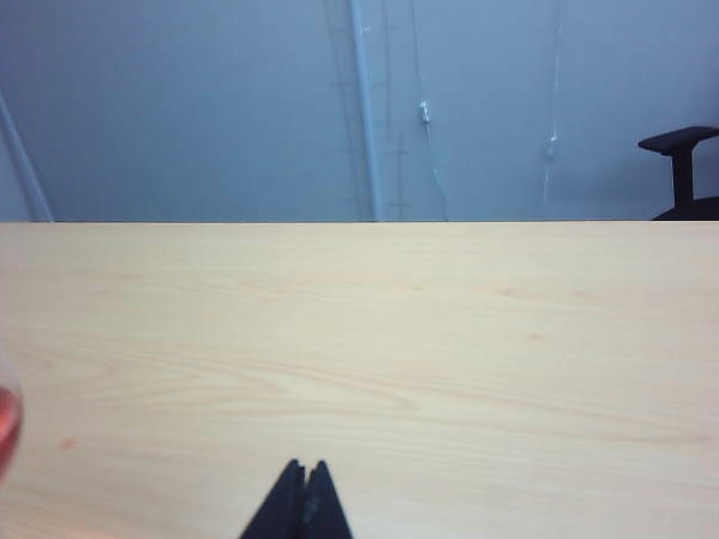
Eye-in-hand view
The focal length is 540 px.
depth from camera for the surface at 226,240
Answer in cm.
Approx. 78.9 cm.
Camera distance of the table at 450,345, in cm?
Approx. 48.4 cm.
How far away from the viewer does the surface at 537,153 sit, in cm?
Approx. 179.6 cm.
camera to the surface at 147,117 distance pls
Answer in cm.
Approx. 208.0 cm.
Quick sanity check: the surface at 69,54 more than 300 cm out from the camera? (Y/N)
N.
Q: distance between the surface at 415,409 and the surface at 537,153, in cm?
Approx. 156.2 cm.
